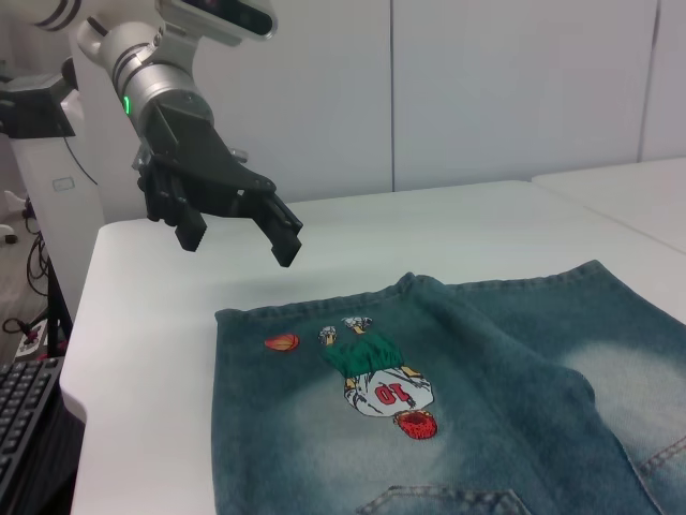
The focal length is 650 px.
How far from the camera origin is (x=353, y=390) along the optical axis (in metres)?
0.449

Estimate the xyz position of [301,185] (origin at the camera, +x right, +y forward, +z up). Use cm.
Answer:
(-6.5, 87.3, 10.0)

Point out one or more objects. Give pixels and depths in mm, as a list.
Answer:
- keyboard (27, 430): 717 mm
- hem (289, 310): 560 mm

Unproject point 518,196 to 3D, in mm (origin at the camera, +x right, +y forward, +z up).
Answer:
(222, 859, 82)

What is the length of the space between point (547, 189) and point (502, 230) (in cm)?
18.4

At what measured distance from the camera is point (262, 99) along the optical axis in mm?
818

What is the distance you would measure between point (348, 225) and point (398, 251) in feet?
0.351

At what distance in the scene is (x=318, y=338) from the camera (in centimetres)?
51.5

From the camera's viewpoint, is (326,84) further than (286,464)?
Yes

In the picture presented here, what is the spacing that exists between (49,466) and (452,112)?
2.129 feet

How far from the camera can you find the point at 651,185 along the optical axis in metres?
0.881

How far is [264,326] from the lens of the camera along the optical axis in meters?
0.535

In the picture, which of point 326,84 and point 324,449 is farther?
point 326,84

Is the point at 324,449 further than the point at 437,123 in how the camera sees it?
No

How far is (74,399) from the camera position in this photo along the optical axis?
1.506ft

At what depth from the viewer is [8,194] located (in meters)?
2.916

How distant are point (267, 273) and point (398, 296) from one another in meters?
0.151

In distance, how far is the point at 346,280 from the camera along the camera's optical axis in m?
0.625
